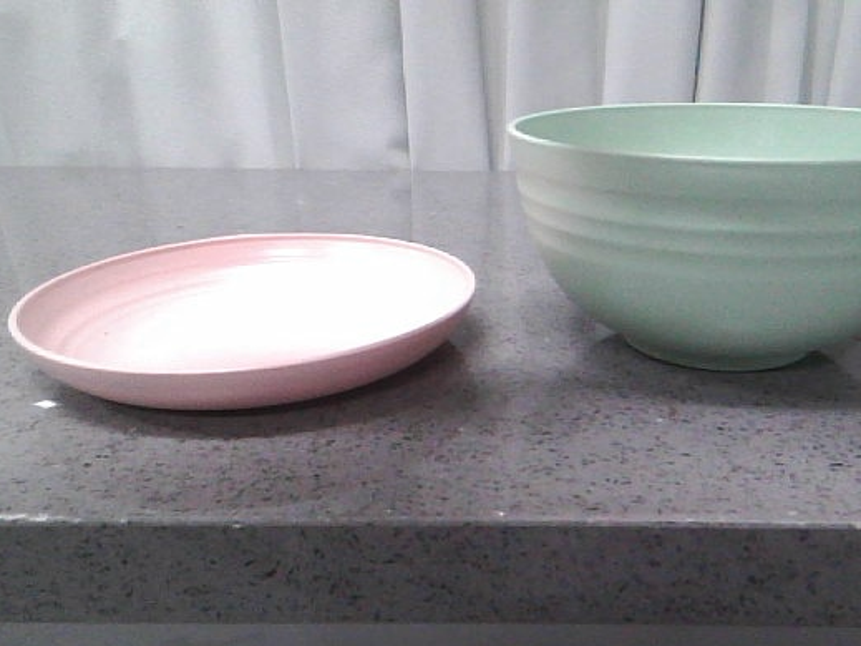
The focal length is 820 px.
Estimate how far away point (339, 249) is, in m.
0.458
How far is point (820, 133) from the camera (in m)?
0.423
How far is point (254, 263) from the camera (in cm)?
45.6
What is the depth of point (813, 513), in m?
0.252
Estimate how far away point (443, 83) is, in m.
0.795
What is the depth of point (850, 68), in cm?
78.8
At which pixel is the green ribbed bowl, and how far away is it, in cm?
(709, 236), 28.1 cm
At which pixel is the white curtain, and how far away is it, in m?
(70, 83), 0.804 m
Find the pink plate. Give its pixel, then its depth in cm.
(136, 329), 39.4 cm
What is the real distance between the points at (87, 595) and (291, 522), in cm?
7.3
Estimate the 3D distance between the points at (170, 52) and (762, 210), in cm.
72.9
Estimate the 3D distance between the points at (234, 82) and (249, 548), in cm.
70.7
